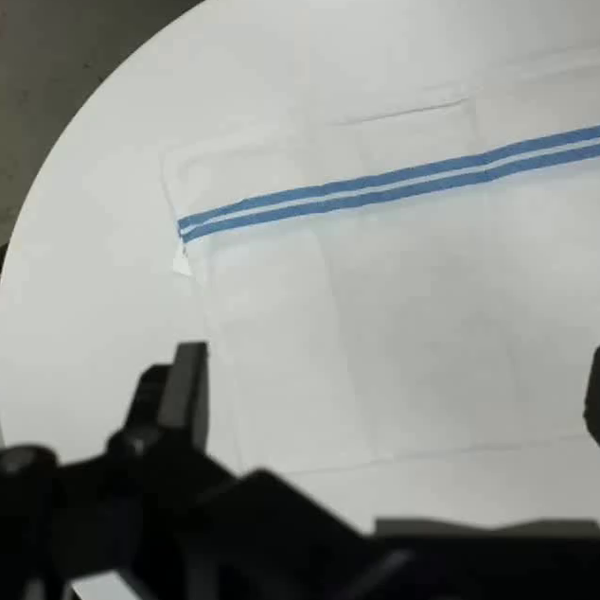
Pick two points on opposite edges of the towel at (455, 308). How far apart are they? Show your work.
Physical size ≈ 33.3 cm
Edge pixels: (402, 95), (491, 447)
Size in pixels = √((491 − 402)² + (447 − 95)²) = 363 px
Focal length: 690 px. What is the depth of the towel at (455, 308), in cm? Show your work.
Distance = focal length × physical size / size in pixels = 690 × 33.3 / 363 = 63.3 cm
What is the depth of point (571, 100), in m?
0.540
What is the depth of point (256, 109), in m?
0.592
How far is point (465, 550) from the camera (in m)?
0.094
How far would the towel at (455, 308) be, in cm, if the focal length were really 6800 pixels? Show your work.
Distance = focal length × physical size / size in pixels = 6800 × 33.3 / 363 = 623.8 cm
